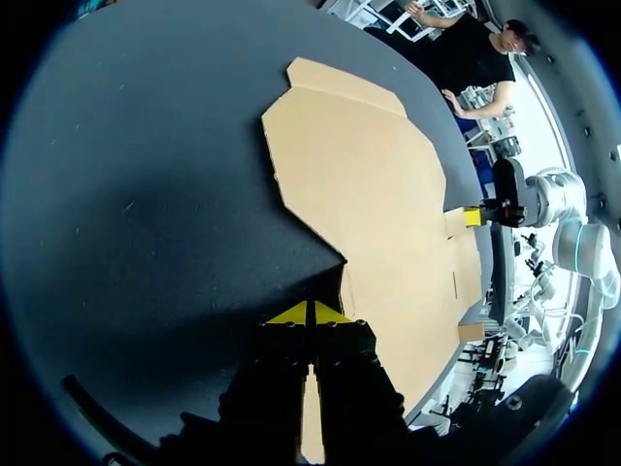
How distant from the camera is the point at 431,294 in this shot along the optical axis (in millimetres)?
189

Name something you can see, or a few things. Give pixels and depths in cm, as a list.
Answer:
- cardboard blank [378,193]: 16.0 cm

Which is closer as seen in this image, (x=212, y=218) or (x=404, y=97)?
(x=212, y=218)

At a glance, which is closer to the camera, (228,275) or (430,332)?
(228,275)

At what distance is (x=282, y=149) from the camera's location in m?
0.11

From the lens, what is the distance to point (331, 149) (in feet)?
0.45

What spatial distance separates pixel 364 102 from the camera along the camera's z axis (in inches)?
7.15

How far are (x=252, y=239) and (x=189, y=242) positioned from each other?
33 millimetres

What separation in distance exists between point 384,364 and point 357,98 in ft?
0.83

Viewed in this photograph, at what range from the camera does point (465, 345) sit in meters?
0.26

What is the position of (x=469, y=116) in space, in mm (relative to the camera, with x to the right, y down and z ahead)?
(831, -591, 726)

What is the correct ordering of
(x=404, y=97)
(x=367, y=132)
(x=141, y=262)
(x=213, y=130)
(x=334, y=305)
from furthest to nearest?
(x=404, y=97)
(x=367, y=132)
(x=334, y=305)
(x=213, y=130)
(x=141, y=262)

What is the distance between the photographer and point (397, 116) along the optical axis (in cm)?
21.5

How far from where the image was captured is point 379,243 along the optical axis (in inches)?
5.96

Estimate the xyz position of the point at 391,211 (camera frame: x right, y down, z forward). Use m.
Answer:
(0.068, -0.015, 0.166)

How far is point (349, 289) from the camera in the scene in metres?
0.13

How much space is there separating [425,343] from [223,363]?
7.98 inches

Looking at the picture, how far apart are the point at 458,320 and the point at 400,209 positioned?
0.23 meters
